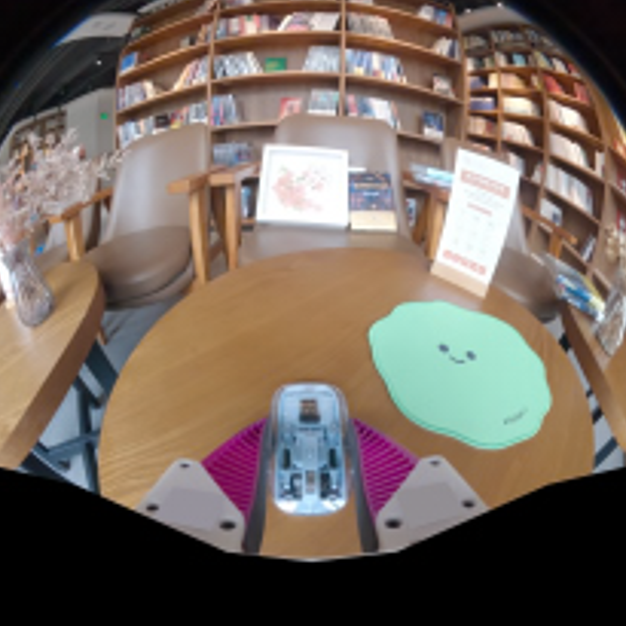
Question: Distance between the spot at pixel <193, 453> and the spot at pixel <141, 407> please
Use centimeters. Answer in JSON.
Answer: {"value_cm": 7.5}

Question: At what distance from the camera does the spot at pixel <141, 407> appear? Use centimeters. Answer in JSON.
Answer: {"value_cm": 20.2}

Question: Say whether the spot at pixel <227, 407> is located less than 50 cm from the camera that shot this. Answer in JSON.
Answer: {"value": true}

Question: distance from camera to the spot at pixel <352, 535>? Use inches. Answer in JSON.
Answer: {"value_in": 5.2}

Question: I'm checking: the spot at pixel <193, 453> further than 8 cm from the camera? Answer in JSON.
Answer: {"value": true}

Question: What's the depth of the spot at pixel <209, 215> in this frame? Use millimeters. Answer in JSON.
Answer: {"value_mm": 814}

